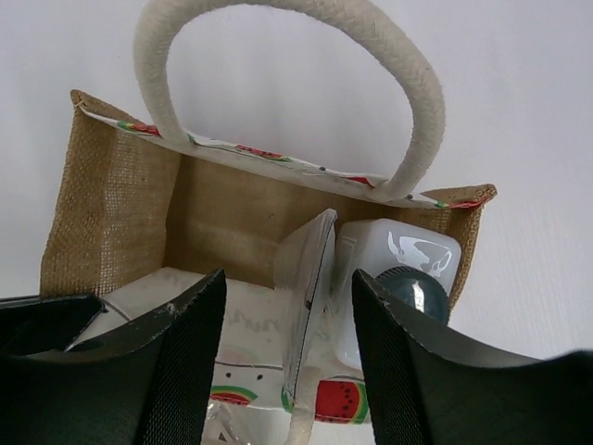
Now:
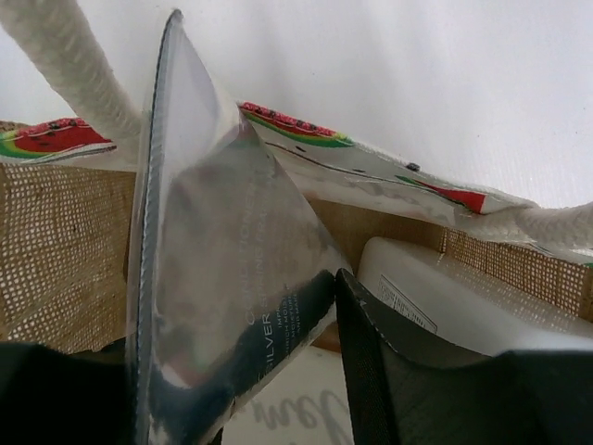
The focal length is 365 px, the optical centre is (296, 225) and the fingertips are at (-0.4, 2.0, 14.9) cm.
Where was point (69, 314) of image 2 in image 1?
[133, 232]
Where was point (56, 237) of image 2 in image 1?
[133, 180]
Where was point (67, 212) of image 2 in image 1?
[140, 167]
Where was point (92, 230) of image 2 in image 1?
[151, 183]
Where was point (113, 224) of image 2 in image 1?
[163, 186]
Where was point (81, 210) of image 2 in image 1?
[147, 169]
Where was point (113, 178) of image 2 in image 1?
[166, 159]
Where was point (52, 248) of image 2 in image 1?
[130, 186]
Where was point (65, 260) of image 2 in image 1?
[136, 196]
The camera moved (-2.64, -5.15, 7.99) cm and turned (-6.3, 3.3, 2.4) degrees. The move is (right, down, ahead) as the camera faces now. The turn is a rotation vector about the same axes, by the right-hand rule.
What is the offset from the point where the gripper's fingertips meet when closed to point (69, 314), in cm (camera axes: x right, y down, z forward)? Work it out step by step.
In image 1: (133, 232)
Lens distortion: small
With the camera's turn undone = (133, 232) rotated by (6.3, -3.3, -2.4) degrees = (106, 199)
Disparity in y = 199 - 314 = -115 px
Pixels from centre = 199 - 225 = -26 px
Depth = (focal length · move down - pixels from centre · move ahead) / disparity = (365 · (-5.15) - (-26) · 7.99) / (-115) = (-1879.75 - (-207.74)) / (-115) = -1672.01 / (-115) = 14.5 cm
Right of the camera ≈ -9.2 cm
Down from the camera ≈ 3.6 cm
From the fingertips = (right, down, depth) - fingertips = (-9.2, 3.6, 14.5) - (-0.4, 2.0, 14.9) = (-8.8, 1.6, -0.4) cm
Would closing now pinch that exact spot? no
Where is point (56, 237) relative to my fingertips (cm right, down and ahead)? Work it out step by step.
In image 1: (133, 180)
Lens distortion: small
With the camera's turn undone = (133, 180) rotated by (6.3, -3.3, -2.4) degrees = (101, 144)
Disparity in y = 144 - 237 = -93 px
Pixels from centre = 144 - 225 = -81 px
Depth = (focal length · move down - pixels from centre · move ahead) / disparity = (365 · (-5.15) - (-81) · 7.99) / (-93) = (-1879.75 - (-647.19)) / (-93) = -1232.56 / (-93) = 13.3 cm
Right of the camera = (x - centre x) · depth / focal length = (56 - 296) · 13.3 / 365 = -8.7 cm
Down from the camera = (y - centre y) · depth / focal length = (237 - 225) · 13.3 / 365 = 0.4 cm
From the fingertips = (right, down, depth) - fingertips = (-8.7, 0.4, 13.3) - (-0.4, 2.0, 14.9) = (-8.3, -1.6, -1.6) cm
Would closing now pinch that exact spot? no
